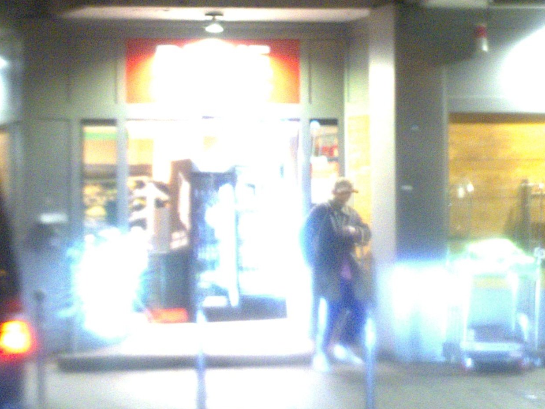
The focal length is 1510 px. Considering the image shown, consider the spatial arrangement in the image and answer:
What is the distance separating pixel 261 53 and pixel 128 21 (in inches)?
55.0

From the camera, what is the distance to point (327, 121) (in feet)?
51.5

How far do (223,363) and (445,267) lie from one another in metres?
2.33

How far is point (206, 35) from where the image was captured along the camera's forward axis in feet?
51.2

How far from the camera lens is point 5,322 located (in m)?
7.32

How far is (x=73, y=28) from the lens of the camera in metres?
15.5

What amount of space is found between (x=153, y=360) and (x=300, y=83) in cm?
332

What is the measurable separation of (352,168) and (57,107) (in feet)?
10.2

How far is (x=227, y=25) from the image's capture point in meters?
15.5

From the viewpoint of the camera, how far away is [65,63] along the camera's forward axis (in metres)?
15.5

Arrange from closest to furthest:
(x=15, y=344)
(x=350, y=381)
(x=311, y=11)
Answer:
(x=15, y=344) → (x=350, y=381) → (x=311, y=11)

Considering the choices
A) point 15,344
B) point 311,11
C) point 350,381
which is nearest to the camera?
point 15,344

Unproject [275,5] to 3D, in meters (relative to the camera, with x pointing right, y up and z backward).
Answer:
(0.03, 1.95, -14.88)

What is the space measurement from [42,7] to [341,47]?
10.1 ft

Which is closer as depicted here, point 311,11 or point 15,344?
point 15,344

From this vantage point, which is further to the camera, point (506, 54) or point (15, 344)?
point (506, 54)

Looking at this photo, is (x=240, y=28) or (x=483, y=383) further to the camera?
(x=240, y=28)

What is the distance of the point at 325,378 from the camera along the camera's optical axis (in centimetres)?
1393

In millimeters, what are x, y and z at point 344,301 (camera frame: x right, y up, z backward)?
(666, -888, -13911)

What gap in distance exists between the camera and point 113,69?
1556 centimetres

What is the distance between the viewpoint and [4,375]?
7338mm

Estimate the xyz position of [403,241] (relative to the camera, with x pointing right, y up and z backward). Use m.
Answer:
(1.27, -0.35, -14.57)

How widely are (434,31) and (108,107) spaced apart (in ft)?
11.3
